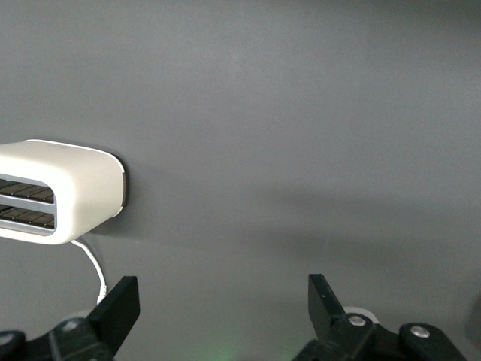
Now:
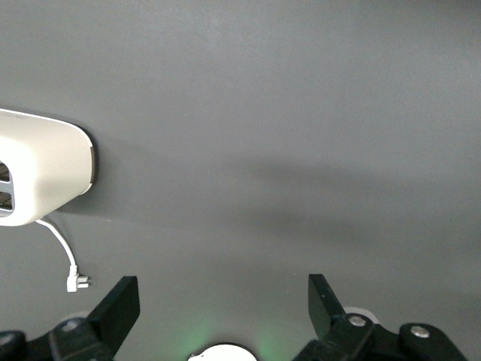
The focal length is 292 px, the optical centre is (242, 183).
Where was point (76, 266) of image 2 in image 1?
[105, 286]
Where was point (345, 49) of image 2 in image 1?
[357, 75]
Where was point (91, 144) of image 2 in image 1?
[123, 170]
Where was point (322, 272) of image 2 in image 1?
[346, 295]
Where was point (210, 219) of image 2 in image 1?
[233, 240]
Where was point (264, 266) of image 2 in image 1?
[287, 288]
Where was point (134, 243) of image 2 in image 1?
[160, 264]
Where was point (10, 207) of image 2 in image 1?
[53, 227]
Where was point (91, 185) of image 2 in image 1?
[122, 208]
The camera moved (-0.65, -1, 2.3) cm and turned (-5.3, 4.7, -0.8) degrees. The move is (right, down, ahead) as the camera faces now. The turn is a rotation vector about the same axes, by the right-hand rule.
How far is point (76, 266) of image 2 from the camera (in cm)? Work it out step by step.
Same point in image 1: (105, 286)
Lens distortion: small
Without the rotation = (105, 286) rotated by (5.3, -4.7, 0.8) degrees = (78, 258)
Shift in y = 258 − 266 = -8 px, too small to triangulate
Estimated depth ≈ 60.7 cm
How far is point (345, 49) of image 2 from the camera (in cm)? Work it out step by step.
Same point in image 1: (357, 75)
Lens distortion: small
Without the rotation = (357, 75) rotated by (5.3, -4.7, 0.8) degrees = (336, 48)
Shift in x = 336 − 345 = -9 px, too small to triangulate
Estimated depth ≈ 45.5 cm
